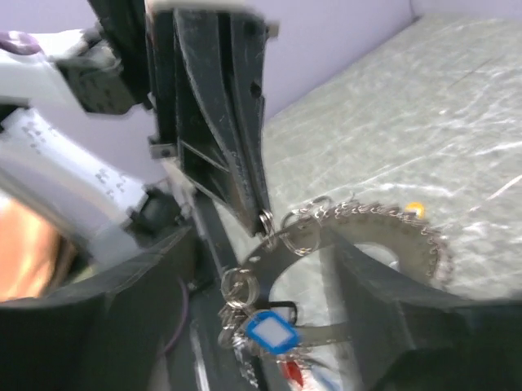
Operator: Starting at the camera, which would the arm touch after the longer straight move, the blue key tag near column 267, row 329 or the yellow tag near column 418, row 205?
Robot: the yellow tag
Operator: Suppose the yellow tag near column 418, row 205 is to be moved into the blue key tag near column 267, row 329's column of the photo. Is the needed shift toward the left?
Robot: yes
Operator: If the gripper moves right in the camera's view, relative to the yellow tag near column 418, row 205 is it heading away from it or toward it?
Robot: toward it
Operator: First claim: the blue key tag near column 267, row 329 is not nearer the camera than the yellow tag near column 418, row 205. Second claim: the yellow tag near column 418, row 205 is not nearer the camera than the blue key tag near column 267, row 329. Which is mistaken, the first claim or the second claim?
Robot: the first claim
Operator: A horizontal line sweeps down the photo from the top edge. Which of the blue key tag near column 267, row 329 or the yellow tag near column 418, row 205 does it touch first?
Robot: the yellow tag
